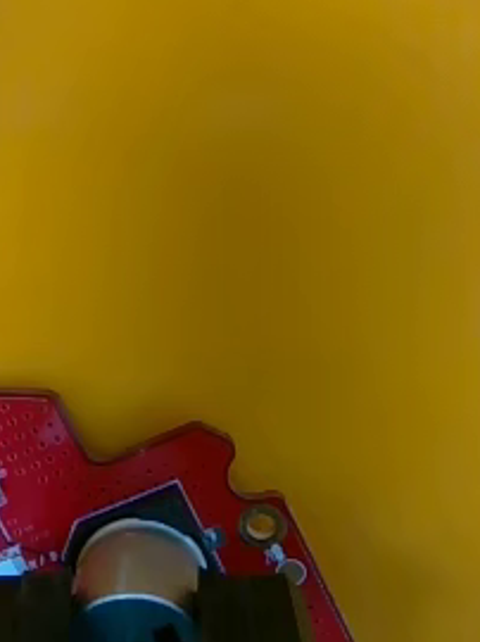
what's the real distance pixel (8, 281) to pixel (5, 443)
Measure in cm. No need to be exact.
Pixel (5, 443) lies at a distance from pixel (8, 281) of about 2 centimeters.
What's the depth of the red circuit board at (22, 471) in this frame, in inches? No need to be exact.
The distance between the lens and the red circuit board at (22, 471) is 5 inches.
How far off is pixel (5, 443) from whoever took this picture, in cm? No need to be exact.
Relative to the camera, pixel (5, 443) sits at a depth of 11 centimeters.
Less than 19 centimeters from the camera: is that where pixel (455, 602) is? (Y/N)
Y
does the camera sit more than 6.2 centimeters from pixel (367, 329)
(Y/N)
Y
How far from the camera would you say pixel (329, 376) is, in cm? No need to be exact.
Along the camera's viewing axis, pixel (329, 376) is 11 centimeters out.
